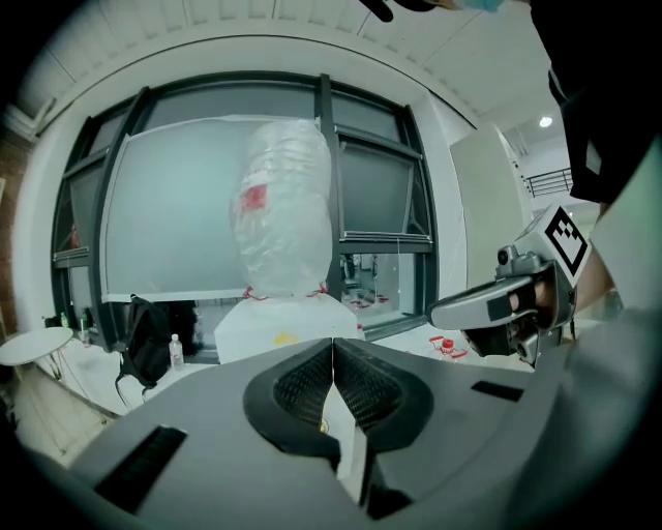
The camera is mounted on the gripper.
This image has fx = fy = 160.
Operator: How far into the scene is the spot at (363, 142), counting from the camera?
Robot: approx. 1116 millimetres
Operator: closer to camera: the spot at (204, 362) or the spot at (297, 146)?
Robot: the spot at (297, 146)
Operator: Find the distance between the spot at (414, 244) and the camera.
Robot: approx. 1257 millimetres
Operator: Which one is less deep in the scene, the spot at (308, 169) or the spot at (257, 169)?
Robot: the spot at (257, 169)
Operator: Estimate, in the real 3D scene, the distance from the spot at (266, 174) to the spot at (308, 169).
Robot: approx. 113 millimetres
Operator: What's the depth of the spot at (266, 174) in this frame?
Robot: approx. 324 millimetres
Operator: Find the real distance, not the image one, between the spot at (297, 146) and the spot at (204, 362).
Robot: approx. 1263 millimetres
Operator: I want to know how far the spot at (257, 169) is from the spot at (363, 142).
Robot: approx. 1222 millimetres
